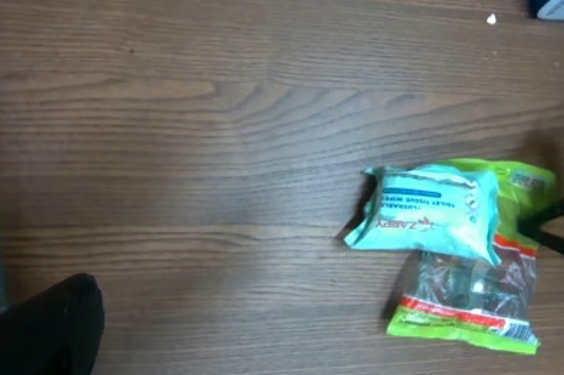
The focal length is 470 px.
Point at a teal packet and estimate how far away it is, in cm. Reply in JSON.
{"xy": [431, 206], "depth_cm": 38.8}
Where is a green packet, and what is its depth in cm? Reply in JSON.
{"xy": [467, 298], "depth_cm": 40.5}
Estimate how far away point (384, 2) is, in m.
0.458
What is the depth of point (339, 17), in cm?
44.5
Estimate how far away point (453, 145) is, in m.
0.453
